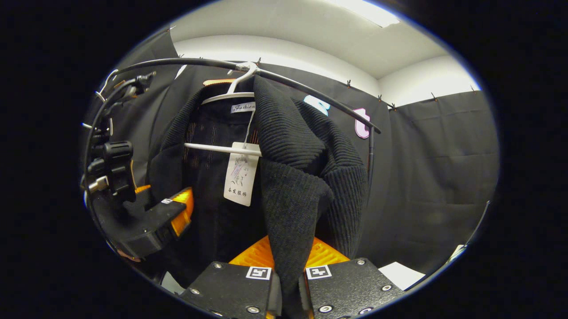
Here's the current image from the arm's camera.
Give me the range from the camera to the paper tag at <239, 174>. Roughly 195 millimetres.
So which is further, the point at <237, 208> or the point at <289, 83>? I think the point at <289, 83>.
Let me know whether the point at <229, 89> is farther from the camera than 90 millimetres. yes
